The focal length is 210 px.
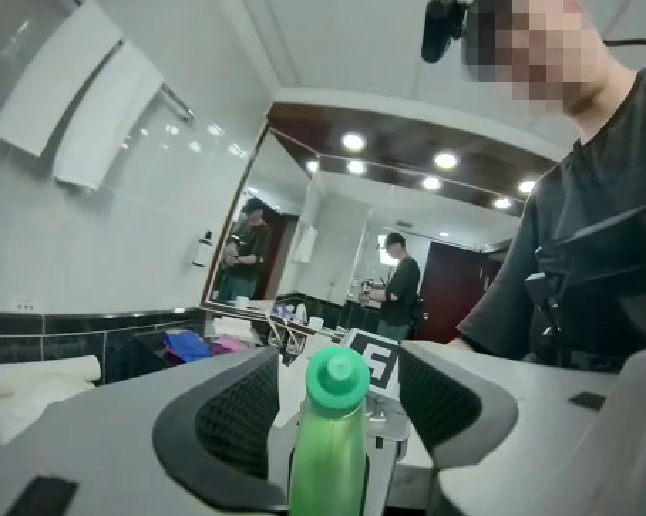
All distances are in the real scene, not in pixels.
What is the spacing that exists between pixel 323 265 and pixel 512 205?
1.980 meters

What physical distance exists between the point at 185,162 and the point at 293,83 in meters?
0.717

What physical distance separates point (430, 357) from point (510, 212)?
1644mm

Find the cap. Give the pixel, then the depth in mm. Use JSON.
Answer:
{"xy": [339, 380], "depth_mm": 107}

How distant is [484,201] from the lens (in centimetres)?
114.3

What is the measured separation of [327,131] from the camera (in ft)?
3.393

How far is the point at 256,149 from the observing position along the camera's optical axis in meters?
1.082

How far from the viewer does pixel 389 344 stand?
0.214 meters

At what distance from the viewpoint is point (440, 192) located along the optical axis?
1.265m

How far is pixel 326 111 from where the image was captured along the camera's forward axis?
0.970 meters

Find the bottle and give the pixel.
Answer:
(326, 476)

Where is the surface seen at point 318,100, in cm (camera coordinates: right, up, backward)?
(-3.6, 83.3, -96.6)

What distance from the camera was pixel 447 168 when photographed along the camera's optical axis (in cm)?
99.5

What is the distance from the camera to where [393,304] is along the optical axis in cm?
218.4

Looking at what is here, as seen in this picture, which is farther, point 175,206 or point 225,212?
point 225,212

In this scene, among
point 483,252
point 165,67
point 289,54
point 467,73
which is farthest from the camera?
point 483,252

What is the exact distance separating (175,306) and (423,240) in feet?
8.049

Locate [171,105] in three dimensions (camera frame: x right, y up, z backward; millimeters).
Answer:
(-540, 514, -560)

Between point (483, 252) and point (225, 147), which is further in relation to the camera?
point (483, 252)
